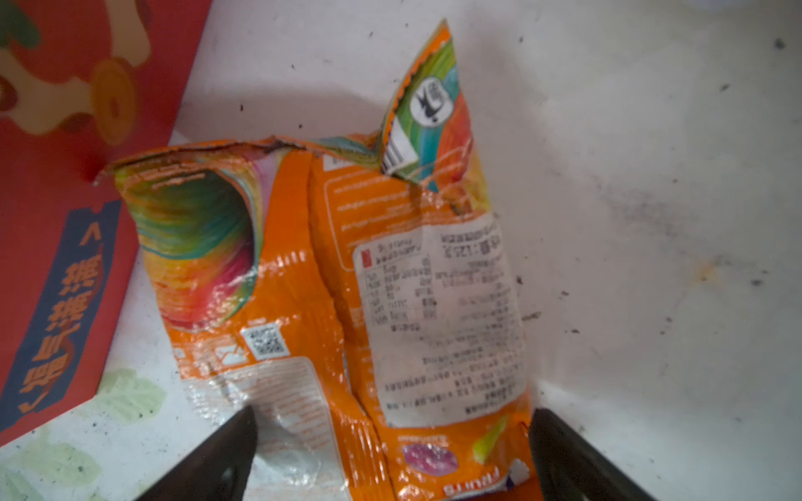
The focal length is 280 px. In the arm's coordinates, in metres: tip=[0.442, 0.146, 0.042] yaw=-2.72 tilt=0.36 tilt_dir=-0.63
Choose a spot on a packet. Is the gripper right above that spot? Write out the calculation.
Packet: at (327, 265)
Spot straight below the gripper: (389, 425)
Error right in the image ≈ -0.015 m
Error up in the image ≈ 0.052 m
Image right, in the arm's axes = (cos(yaw), sin(yaw)) = (cos(-2.72), sin(-2.72)) = (-0.912, -0.409)
Image up, in the arm's axes = (-sin(yaw), cos(yaw)) = (0.409, -0.912)
Move = error right · image right + error up · image up = -0.015 · (-0.912, -0.409) + 0.052 · (0.409, -0.912) = (0.035, -0.041) m
New position = tip + move = (0.442, 0.146) + (0.035, -0.041) = (0.477, 0.105) m
Distance to move = √(0.035² + (-0.041)²) = 0.054 m
Lined up (within 0.02 m)? 0.054 ≥ 0.02, so no
